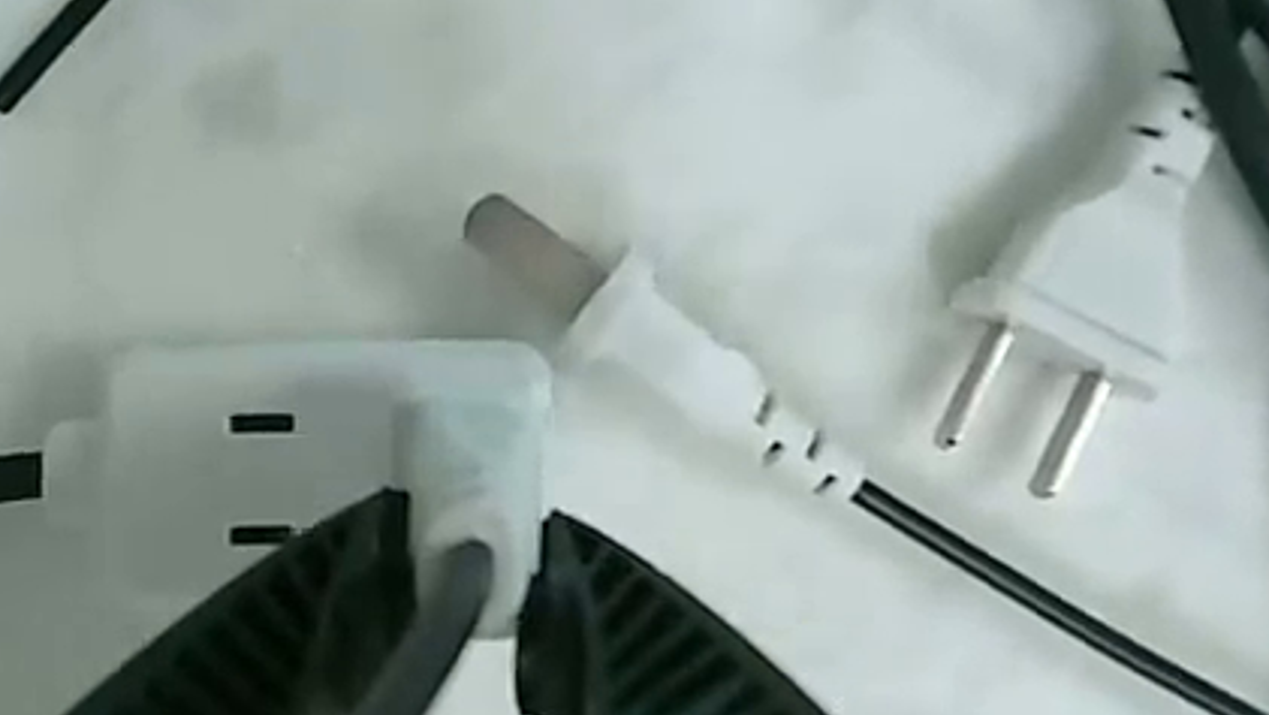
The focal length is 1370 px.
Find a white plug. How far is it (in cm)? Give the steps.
Location: (1086, 285)
Endpoints: (1027, 228), (1172, 364)
Span in the image = sqrt((1172 - 1027)^2 + (364 - 228)^2) = 199 px
Actual span ≈ 2.2 cm
Depth = focal length * actual span / span in the image = 1370 * 2.2 / 199 = 15.1 cm
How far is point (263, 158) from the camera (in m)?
0.17
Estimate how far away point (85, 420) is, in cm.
16.3
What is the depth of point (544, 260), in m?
0.15
